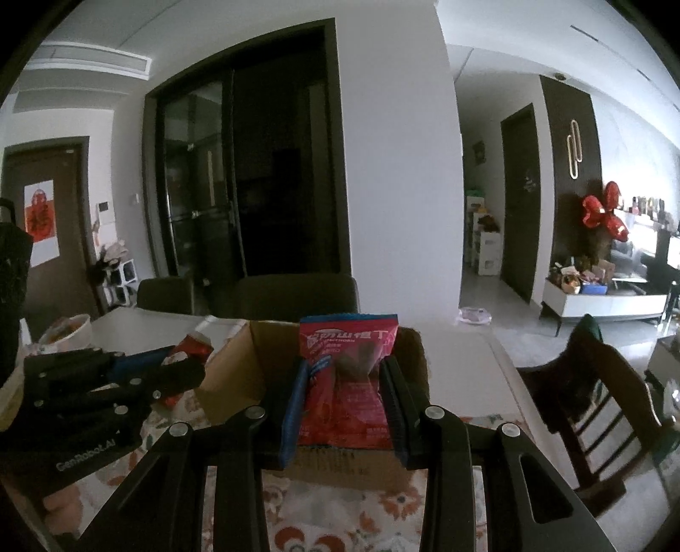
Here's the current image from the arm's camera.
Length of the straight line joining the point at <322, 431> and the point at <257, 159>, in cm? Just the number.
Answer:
165.1
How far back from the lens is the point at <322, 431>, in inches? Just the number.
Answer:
3.9
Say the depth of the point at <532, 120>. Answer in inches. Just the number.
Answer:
65.1
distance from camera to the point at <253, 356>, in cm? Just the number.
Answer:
35.7
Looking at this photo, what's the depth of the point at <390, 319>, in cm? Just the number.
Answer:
14.3
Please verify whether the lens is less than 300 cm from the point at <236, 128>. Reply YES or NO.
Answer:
YES.
